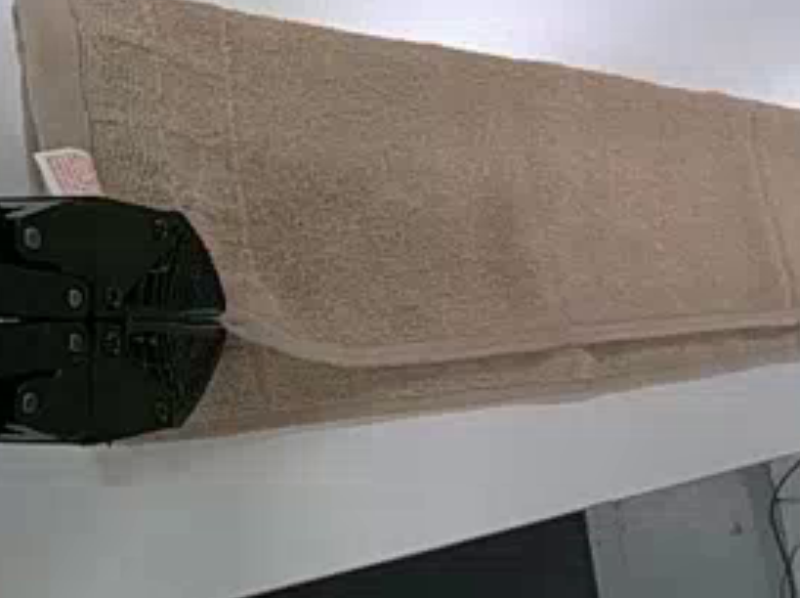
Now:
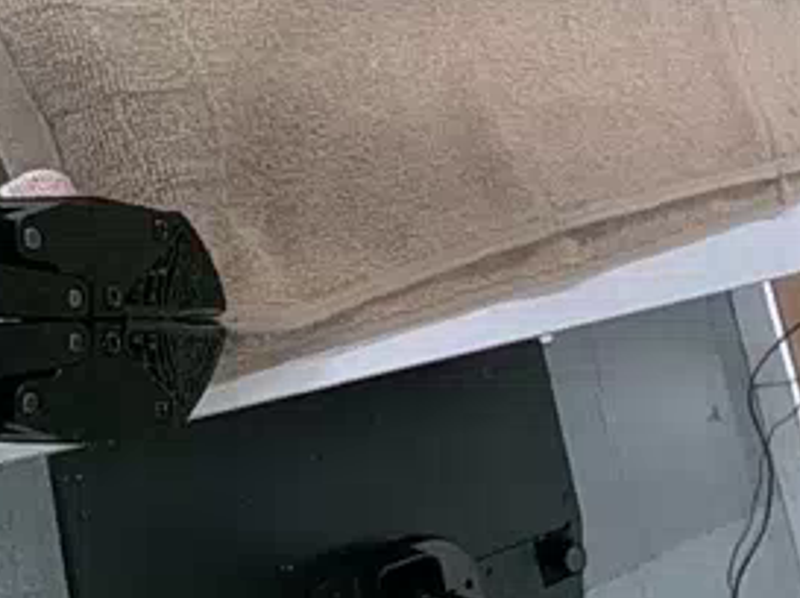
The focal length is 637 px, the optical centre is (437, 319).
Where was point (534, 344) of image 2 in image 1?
hidden
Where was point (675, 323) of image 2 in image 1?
hidden
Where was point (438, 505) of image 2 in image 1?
out of view
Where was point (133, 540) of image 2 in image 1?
out of view
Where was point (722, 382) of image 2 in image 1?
[744, 496]
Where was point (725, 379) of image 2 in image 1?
[747, 493]
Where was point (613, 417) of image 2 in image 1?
[634, 525]
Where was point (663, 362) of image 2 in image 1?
hidden
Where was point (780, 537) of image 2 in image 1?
out of view
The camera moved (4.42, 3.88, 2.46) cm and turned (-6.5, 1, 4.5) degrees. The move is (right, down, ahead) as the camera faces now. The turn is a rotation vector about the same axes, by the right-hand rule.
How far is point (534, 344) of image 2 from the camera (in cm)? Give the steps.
Same point in image 1: hidden, so can't triangulate
Estimated depth ≈ 85.6 cm
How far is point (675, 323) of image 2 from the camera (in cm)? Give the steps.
Same point in image 1: hidden, so can't triangulate
Estimated depth ≈ 152.5 cm
